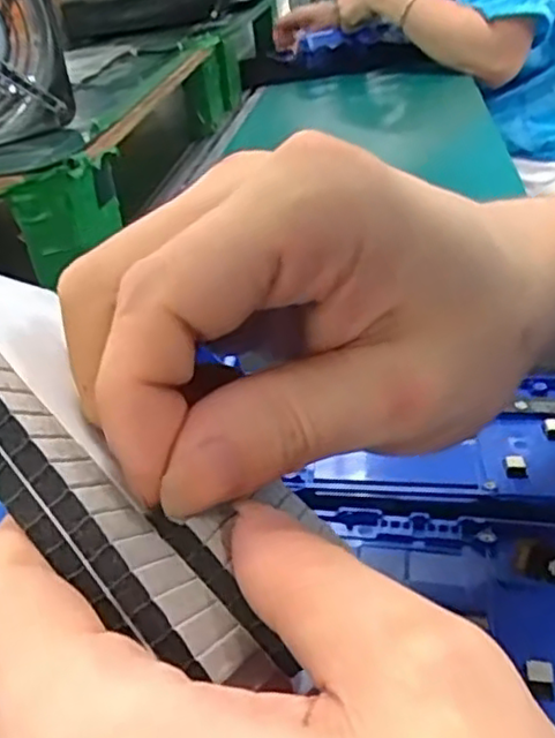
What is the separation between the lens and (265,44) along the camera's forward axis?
4.529ft

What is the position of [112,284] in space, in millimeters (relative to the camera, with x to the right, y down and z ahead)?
(-34, -17, 151)

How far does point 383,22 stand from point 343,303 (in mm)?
1182

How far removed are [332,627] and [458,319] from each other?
0.234 feet

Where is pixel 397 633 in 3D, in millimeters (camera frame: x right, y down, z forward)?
(18, 39, 111)

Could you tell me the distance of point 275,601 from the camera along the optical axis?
0.131m

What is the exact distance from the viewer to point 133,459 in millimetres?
139

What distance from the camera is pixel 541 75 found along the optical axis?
119.6cm

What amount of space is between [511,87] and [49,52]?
85.0 cm

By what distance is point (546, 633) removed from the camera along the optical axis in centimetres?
21.1

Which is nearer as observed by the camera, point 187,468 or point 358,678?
point 358,678

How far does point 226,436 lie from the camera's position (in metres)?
0.145

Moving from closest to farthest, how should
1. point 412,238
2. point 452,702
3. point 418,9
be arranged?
point 452,702 → point 412,238 → point 418,9

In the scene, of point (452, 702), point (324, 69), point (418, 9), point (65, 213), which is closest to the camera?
point (452, 702)

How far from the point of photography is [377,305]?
0.157 metres

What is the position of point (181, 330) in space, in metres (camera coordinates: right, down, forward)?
(-0.018, -0.007, 0.139)

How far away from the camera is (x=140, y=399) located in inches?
5.41

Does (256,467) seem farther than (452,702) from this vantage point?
Yes

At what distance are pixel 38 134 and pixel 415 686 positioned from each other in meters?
0.571

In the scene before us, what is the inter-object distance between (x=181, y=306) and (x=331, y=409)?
3.8 cm

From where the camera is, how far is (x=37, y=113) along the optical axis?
22.73 inches

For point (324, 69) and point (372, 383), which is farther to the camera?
point (324, 69)

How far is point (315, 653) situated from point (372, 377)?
59 mm
